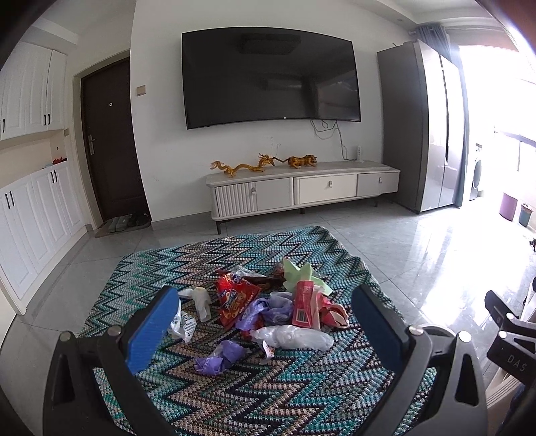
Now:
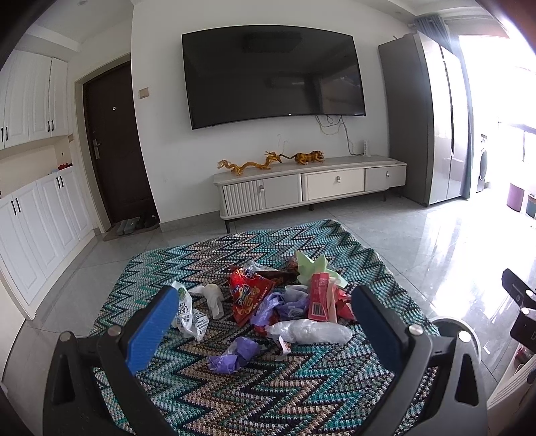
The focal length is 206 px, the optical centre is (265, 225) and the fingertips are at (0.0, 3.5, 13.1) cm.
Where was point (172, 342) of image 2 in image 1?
[160, 342]
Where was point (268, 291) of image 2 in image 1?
[254, 297]
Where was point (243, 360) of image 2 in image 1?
[228, 362]
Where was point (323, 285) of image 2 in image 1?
[307, 293]
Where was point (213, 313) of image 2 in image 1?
[201, 316]
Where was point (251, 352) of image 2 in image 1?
[236, 355]
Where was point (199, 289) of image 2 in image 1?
[187, 292]
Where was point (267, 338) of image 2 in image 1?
[252, 342]
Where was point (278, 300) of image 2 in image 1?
[263, 305]
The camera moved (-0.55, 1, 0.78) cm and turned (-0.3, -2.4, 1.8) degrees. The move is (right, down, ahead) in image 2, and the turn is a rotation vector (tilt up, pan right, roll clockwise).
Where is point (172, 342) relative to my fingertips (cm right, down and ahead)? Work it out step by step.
Same point in image 1: (160, 342)
Lens distortion: too large to triangulate
Depth by eye ≈ 25.5 cm
Right of the camera ≈ -14.3 cm
Down from the camera ≈ 17.8 cm
From the fingertips = (right, down, depth) - fingertips = (-14.3, 17.8, 25.5) - (0.0, 3.5, 13.1) = (-14.3, 14.3, 12.4) cm
Between the fingers? no
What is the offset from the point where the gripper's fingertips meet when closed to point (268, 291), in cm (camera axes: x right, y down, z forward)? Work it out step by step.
Same point in image 1: (254, 297)
Lens distortion: small
Corrected for the turn = (254, 297) rotated by (0.3, 2.4, -1.8) degrees = (265, 296)
Shift in y = 296 - 291 = 5 px, too small to triangulate
Depth by eye ≈ 29.8 cm
Right of the camera ≈ 0.4 cm
Down from the camera ≈ 9.9 cm
From the fingertips = (right, down, depth) - fingertips = (0.4, 9.9, 29.8) - (0.0, 3.5, 13.1) = (0.4, 6.4, 16.7) cm
Between the fingers? no
